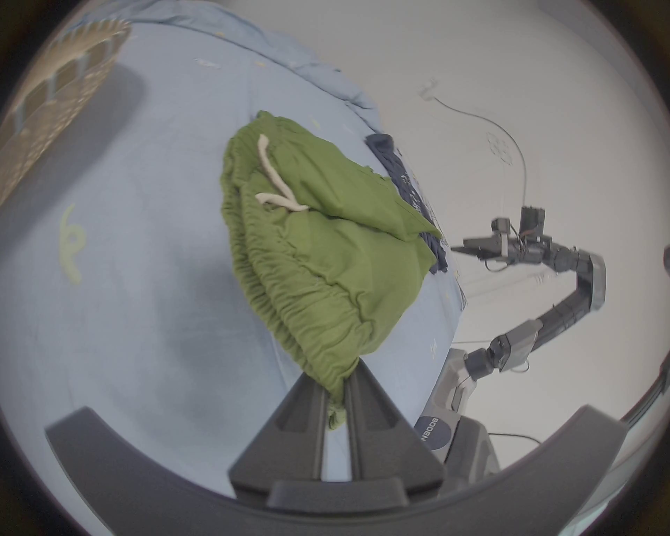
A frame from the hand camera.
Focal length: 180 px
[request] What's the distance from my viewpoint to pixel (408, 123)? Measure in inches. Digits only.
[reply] 38.6
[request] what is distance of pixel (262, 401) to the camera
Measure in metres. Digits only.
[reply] 0.102
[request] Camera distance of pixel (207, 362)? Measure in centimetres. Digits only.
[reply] 8.9
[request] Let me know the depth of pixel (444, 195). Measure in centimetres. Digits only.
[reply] 88.9
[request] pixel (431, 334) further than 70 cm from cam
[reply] No.
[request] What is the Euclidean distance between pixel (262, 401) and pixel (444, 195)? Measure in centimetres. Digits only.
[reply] 114.6
